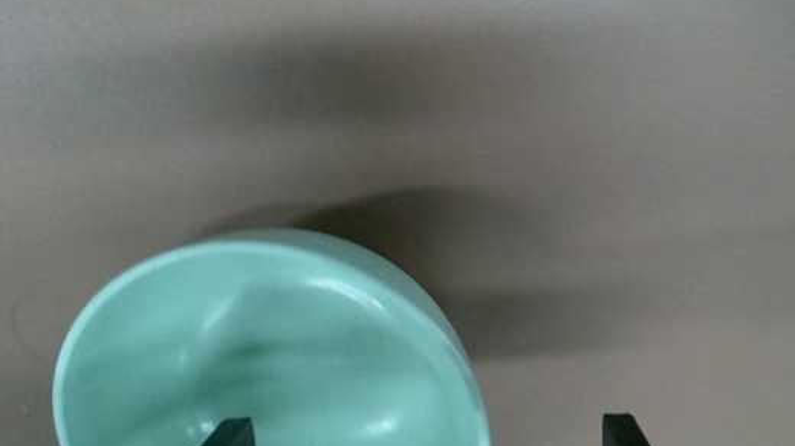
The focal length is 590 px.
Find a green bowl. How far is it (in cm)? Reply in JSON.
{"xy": [292, 330], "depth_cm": 22.6}
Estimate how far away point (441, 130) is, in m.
0.20
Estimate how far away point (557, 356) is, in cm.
23.1
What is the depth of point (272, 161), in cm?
20.8
